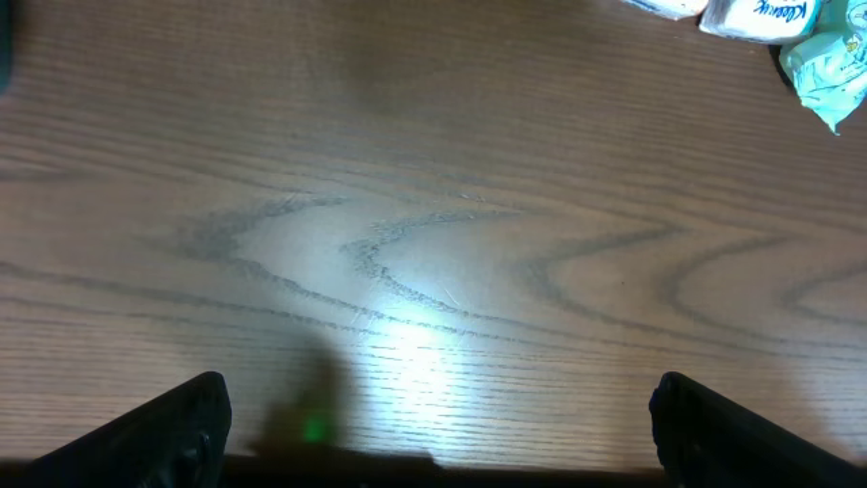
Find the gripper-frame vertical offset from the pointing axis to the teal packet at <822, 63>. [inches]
Shift 2.2 in up.

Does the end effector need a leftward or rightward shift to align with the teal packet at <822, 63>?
For the teal packet at <822, 63>, it's right.

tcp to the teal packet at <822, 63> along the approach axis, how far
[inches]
Close to 7.5 in.

